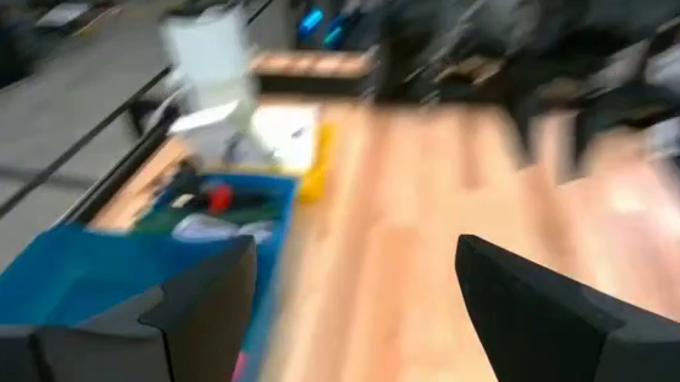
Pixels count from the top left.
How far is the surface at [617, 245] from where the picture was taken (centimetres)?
45.4

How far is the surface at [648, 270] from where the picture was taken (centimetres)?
42.6

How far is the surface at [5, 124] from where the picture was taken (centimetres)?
241.9

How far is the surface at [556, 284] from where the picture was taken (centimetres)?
7.7

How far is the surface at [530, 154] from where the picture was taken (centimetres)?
32.6

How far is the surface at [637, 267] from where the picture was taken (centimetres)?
43.0

